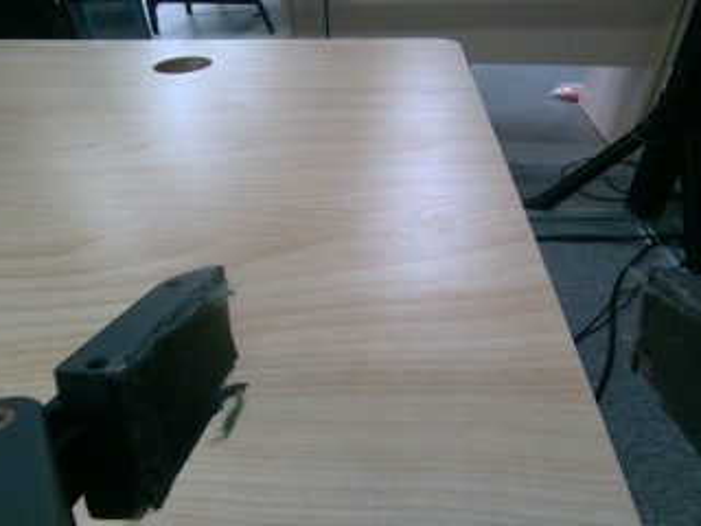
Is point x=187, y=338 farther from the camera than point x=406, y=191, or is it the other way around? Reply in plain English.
Point x=406, y=191, I'd say.
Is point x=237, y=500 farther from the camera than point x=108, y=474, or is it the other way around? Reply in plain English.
Point x=237, y=500, I'd say.
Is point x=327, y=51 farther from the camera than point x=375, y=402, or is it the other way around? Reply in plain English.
Point x=327, y=51, I'd say.
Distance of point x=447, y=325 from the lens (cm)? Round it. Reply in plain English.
Maybe 17 centimetres.
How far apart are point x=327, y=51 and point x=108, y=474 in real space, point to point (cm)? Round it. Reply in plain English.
It comes to 45 centimetres.
